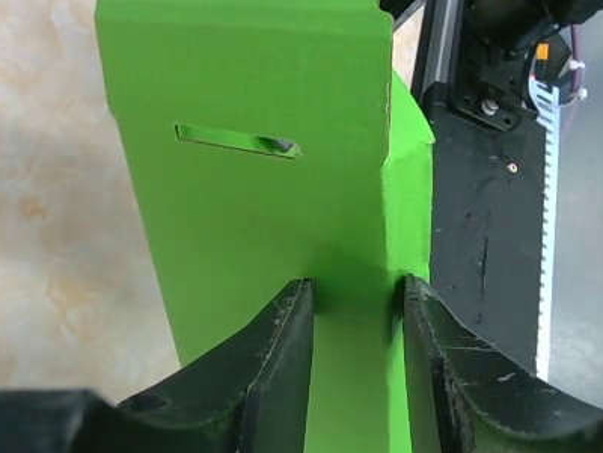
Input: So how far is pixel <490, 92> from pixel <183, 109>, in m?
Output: Best guess: 0.375 m.
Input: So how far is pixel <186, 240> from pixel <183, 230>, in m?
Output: Best guess: 0.003 m.
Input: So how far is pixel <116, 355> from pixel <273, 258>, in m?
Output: Best guess: 0.195 m.
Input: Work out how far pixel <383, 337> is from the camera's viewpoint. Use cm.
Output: Maybe 14.8 cm.
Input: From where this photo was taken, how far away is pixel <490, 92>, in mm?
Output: Pixel <490, 92> sits about 462 mm away.
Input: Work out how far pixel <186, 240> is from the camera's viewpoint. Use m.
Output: Its depth is about 0.167 m.
